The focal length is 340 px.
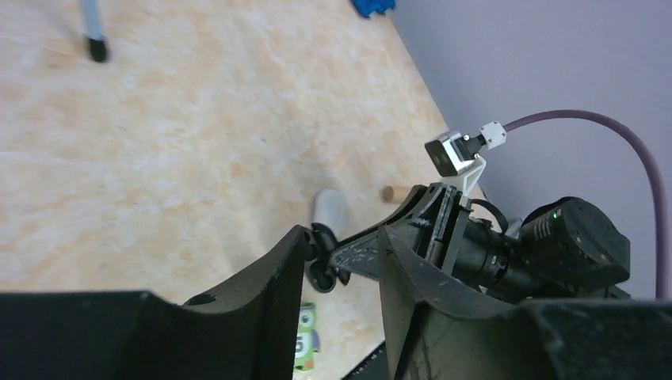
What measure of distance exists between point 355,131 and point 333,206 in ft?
0.49

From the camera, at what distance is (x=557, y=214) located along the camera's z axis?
0.885ft

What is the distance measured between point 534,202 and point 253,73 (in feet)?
1.84

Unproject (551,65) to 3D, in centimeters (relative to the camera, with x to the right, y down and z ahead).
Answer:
(34.6, -20.5, 55.8)

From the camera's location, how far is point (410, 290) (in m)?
0.08

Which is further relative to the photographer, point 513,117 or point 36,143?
point 513,117

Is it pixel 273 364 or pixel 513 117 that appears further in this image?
pixel 513 117

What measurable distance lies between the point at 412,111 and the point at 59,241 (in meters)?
0.53

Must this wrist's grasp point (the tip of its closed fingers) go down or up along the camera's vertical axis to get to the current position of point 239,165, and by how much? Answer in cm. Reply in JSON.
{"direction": "up", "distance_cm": 4.9}

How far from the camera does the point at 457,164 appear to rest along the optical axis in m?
0.33

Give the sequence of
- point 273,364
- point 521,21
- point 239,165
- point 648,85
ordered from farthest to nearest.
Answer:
point 521,21, point 648,85, point 239,165, point 273,364

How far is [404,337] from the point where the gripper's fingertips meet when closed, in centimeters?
6.7

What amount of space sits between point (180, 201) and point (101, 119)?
115 mm

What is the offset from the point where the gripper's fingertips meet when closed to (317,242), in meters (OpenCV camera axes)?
(-0.022, 0.029, 0.164)

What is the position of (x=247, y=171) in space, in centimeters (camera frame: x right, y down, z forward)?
(-11.5, -2.3, 41.9)

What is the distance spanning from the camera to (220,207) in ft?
1.28

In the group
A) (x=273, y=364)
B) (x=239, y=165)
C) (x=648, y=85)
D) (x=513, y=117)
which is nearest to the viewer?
(x=273, y=364)

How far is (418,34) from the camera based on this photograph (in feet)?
2.30

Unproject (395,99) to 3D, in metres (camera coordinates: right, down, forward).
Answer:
(0.097, -0.162, 0.610)

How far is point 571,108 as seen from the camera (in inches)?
22.04

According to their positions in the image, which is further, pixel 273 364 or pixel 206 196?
pixel 206 196

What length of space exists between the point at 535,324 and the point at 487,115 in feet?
2.29

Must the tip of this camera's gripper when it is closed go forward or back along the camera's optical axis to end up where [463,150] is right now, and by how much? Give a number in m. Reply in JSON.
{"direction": "forward", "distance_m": 0.173}

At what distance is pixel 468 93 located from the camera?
0.67m

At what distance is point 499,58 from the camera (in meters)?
0.61

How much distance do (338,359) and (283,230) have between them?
167 mm

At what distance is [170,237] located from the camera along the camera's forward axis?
35.2 centimetres
